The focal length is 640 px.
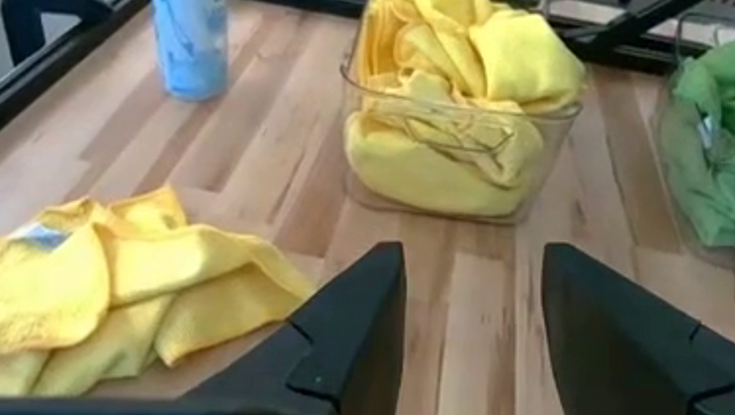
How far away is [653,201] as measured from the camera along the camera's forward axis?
0.524 meters

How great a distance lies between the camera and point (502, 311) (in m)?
0.421

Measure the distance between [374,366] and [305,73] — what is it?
0.576 meters

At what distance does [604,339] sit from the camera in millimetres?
78

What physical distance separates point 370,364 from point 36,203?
448 mm

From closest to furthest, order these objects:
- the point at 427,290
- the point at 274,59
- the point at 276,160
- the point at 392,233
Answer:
the point at 427,290 < the point at 392,233 < the point at 276,160 < the point at 274,59

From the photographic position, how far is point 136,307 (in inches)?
14.55

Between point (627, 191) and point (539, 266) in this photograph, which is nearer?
point (539, 266)

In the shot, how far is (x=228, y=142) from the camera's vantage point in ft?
1.743

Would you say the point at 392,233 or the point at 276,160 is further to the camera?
the point at 276,160

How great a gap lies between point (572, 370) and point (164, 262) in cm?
32.9

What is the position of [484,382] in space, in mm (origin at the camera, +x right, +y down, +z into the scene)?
(70, 103, 379)

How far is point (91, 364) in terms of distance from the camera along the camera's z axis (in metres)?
0.347

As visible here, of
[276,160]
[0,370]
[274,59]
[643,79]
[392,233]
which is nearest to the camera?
[0,370]

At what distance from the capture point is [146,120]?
544 millimetres

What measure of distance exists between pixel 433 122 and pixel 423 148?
0.019 meters

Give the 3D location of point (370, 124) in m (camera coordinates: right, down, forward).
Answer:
(0.003, -0.059, 0.448)

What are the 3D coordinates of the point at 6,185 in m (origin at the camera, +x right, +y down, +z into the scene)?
(-0.252, -0.016, 0.469)

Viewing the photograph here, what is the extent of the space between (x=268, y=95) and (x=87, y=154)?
164 millimetres

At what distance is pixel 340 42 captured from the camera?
68.6 centimetres

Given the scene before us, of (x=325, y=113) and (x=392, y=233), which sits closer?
(x=392, y=233)

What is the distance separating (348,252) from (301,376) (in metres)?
0.386

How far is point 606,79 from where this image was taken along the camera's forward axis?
686 mm
